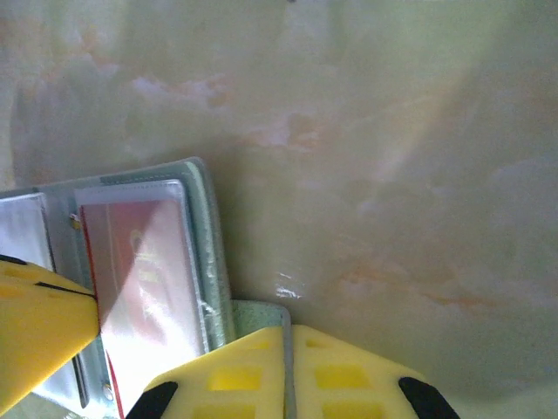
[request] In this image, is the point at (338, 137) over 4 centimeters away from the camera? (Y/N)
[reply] Y.
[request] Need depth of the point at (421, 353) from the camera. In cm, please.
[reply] About 8 centimeters from the camera.
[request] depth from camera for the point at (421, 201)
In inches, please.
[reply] That's 3 inches.
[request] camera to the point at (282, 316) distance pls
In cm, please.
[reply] I'd say 9 centimeters.
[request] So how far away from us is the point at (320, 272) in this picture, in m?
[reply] Its depth is about 0.09 meters.
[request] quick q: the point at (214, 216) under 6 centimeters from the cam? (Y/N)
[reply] N.
